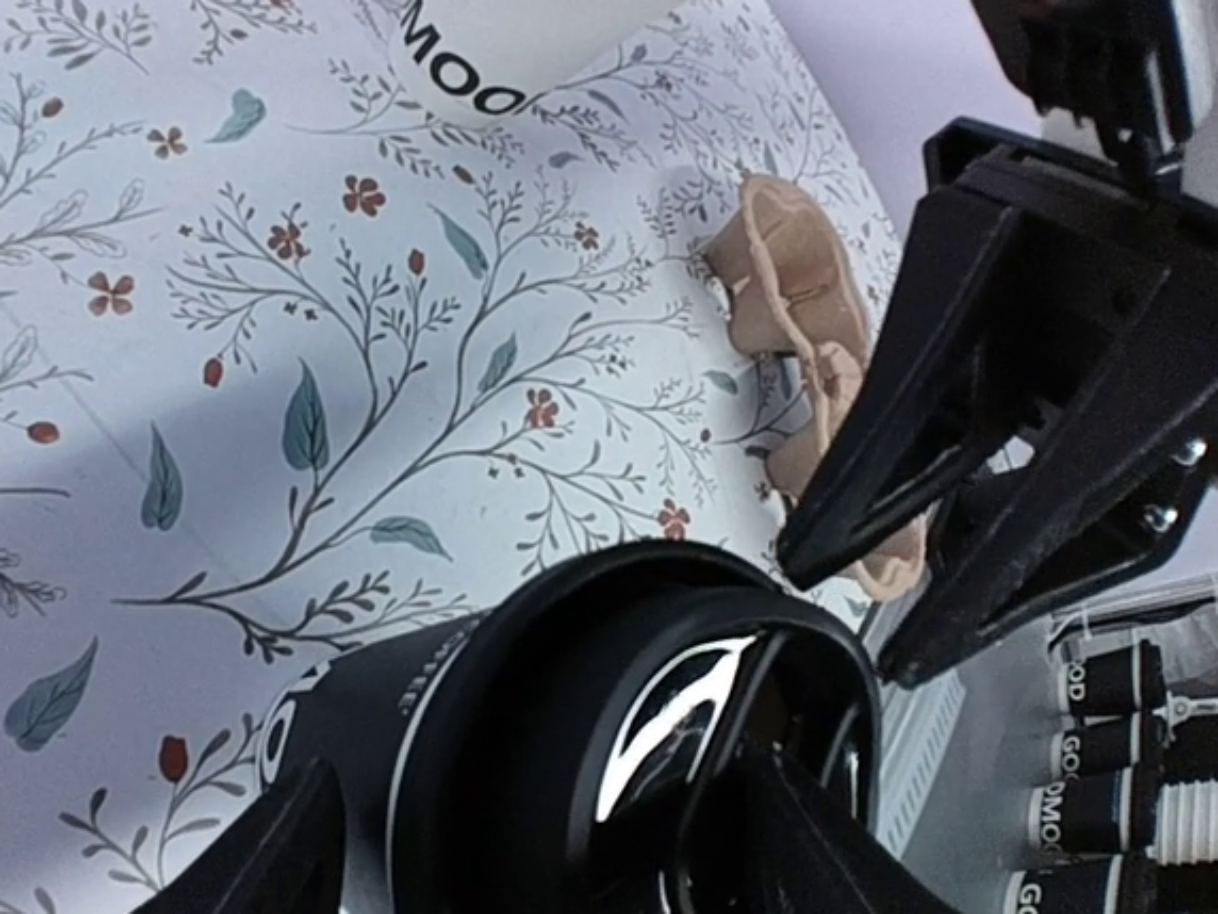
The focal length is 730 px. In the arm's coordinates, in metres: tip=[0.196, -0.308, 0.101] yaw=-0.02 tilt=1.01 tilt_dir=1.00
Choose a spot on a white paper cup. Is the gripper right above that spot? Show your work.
White paper cup: pixel (516, 9)
Spot straight below the gripper: (543, 798)
Offset right in the picture ≈ 0.021 m, ignoring height (the point only appears left of the landing spot because of the viewpoint)
Offset up in the picture ≈ 0.218 m
Picture right, in the arm's axes = (cos(yaw), sin(yaw)) = (cos(-0.02), sin(-0.02)) = (1.000, -0.020)
Picture up, in the arm's axes = (-sin(yaw), cos(yaw)) = (0.020, 1.000)
Move = offset right × picture right + offset up × picture up = 0.021 × (1.000, -0.020) + 0.218 × (0.020, 1.000) = (0.025, 0.218) m
New position = tip + move = (0.196, -0.308) + (0.025, 0.218) = (0.221, -0.090) m
Length of the move = √(0.025² + 0.218²) = 0.219 m
Lined up (within 0.02 m)? 0.219 ≥ 0.02, so no
